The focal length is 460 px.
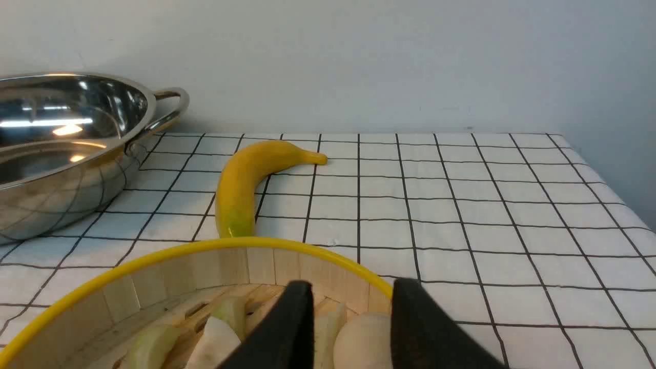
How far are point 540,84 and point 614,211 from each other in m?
0.187

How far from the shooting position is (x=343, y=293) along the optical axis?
30.3cm

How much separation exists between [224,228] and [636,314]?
1.030 feet

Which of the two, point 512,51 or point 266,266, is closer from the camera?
point 266,266

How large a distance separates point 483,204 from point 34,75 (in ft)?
1.671

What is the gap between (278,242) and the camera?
0.313 meters

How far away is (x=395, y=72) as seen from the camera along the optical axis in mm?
547

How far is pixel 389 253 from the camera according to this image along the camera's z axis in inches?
15.30

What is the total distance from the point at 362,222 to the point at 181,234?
162mm

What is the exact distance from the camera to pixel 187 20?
51.9cm

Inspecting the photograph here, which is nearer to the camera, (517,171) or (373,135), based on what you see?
(517,171)

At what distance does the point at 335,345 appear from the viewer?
0.251 metres

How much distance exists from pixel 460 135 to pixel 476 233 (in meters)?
0.205

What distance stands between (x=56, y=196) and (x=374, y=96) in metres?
0.351

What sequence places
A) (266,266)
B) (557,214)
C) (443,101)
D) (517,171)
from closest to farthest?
(266,266) < (557,214) < (517,171) < (443,101)

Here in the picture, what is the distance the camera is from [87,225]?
425mm

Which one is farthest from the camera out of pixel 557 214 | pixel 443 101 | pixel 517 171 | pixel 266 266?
pixel 443 101

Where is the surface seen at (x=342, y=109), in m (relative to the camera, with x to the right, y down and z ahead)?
(0.006, -0.103, 0.576)

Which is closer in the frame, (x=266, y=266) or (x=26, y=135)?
(x=266, y=266)

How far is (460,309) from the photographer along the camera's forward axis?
0.335 metres

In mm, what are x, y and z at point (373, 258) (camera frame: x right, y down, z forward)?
(30, 54, 384)

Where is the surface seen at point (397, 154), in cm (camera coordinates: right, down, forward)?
(7.0, -4.5, 54.0)

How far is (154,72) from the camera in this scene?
55.5 cm
